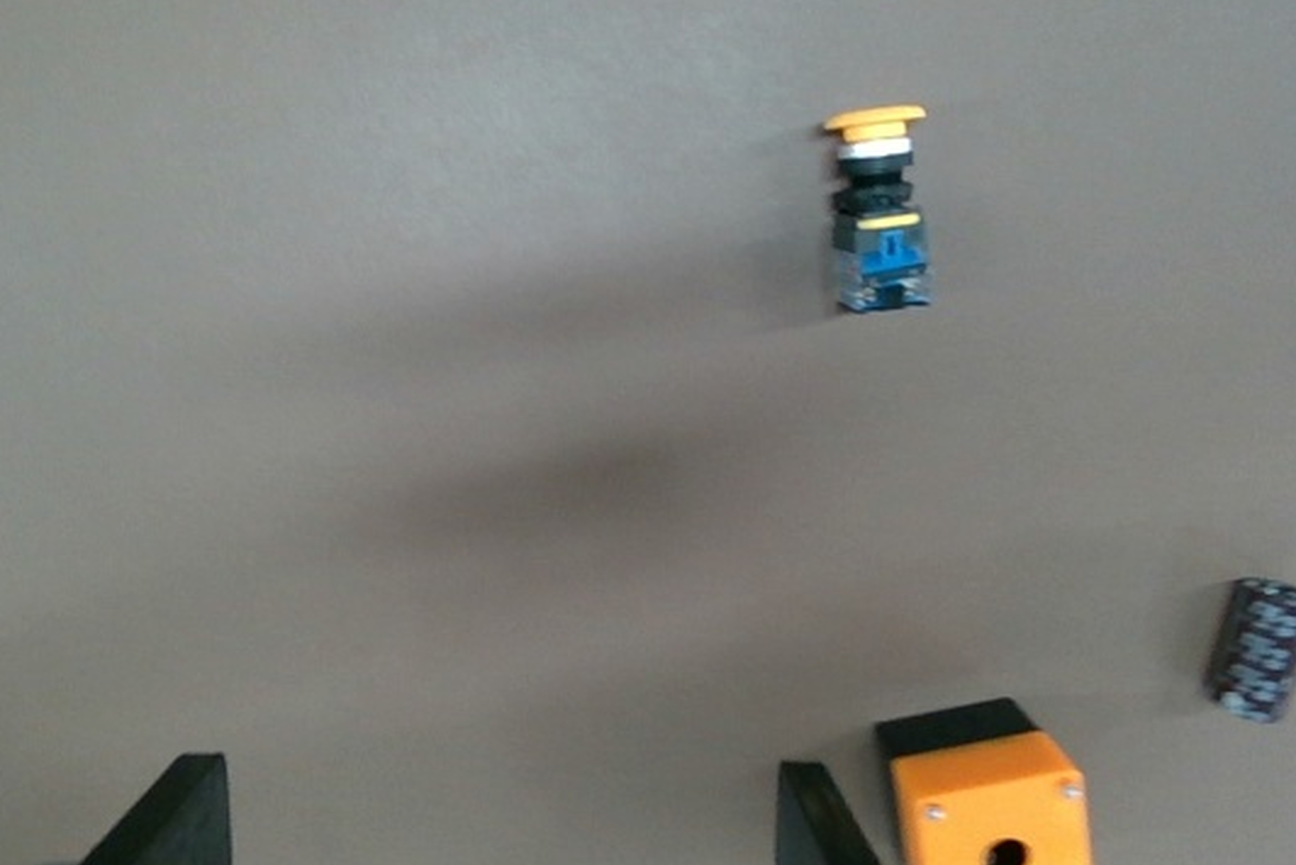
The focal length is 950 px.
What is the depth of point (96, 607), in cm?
45.4
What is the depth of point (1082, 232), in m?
0.408
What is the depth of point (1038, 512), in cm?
44.1
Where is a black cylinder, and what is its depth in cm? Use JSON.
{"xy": [1265, 646], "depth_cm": 43.4}
